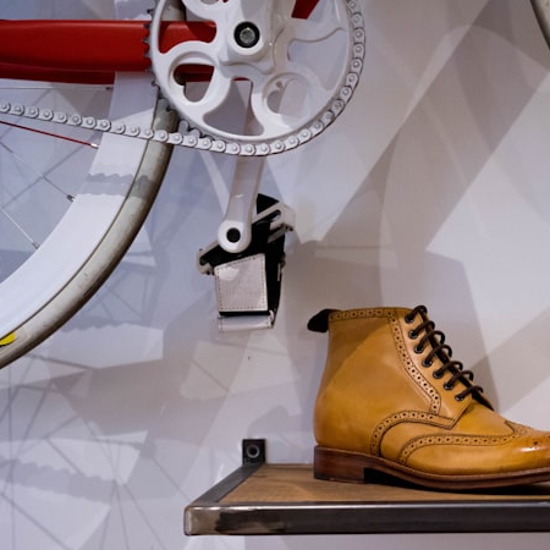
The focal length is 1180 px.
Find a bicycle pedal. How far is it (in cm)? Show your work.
Position in the image: (251, 270)
Edge pixels: (230, 330), (274, 199)
Span in the image = √((274 - 230)² + (330 - 199)²) = 138 px
Physical span ≈ 14.1 cm
Depth = focal length · physical span / span in the image = 1180 · 14.1 / 138 = 120.6 cm
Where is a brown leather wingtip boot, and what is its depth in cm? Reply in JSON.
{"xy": [419, 411], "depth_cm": 113.9}
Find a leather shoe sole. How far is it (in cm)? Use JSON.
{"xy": [438, 482], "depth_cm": 110.2}
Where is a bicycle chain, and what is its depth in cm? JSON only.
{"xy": [77, 119], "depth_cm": 117.9}
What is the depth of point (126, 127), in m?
1.17
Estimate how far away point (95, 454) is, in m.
1.36
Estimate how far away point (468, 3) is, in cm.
137.0
